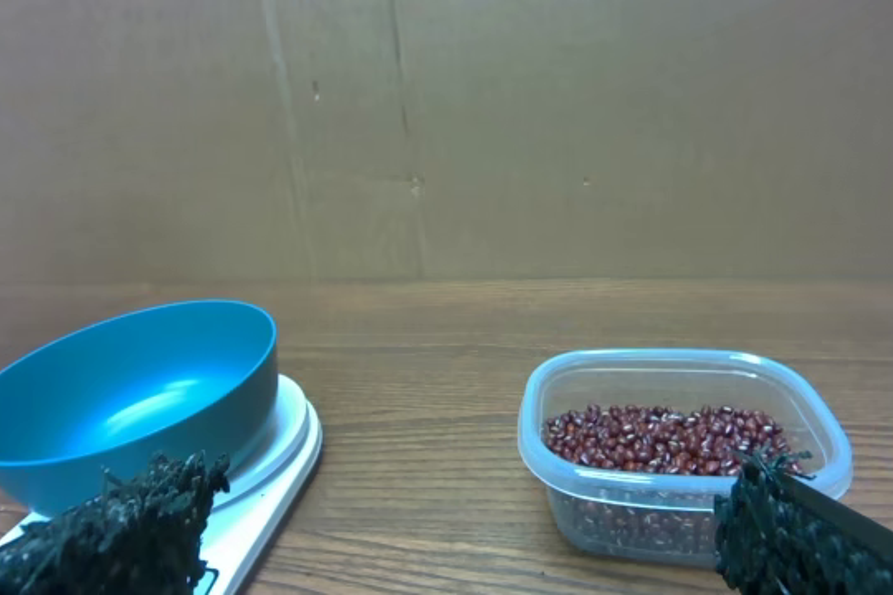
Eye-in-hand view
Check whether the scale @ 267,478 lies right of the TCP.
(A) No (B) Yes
(A)
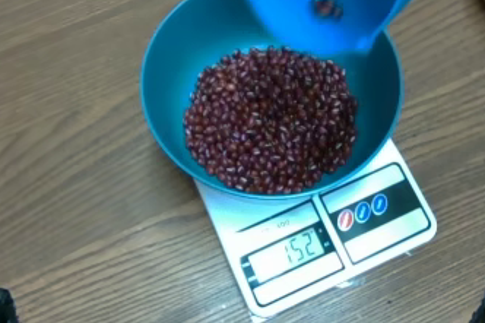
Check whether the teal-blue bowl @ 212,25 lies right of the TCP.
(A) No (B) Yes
(A)
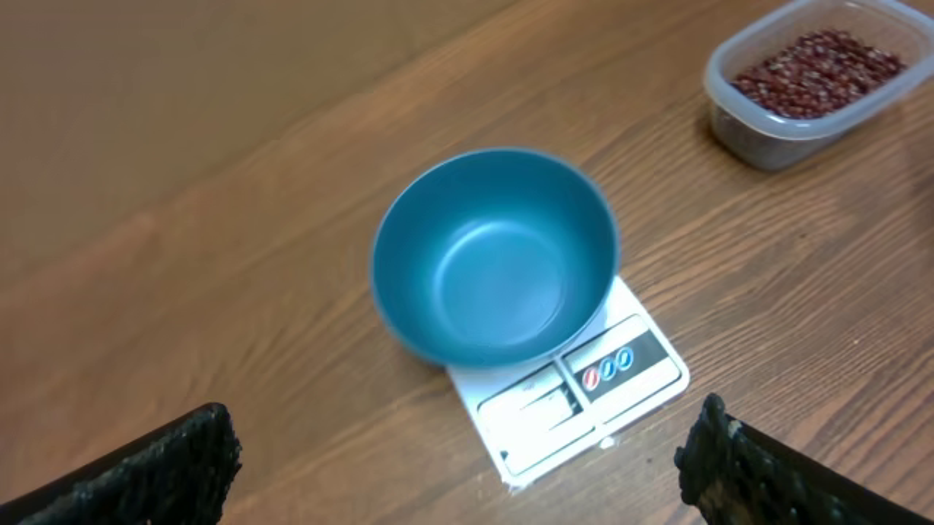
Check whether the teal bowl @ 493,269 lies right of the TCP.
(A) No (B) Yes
(B)
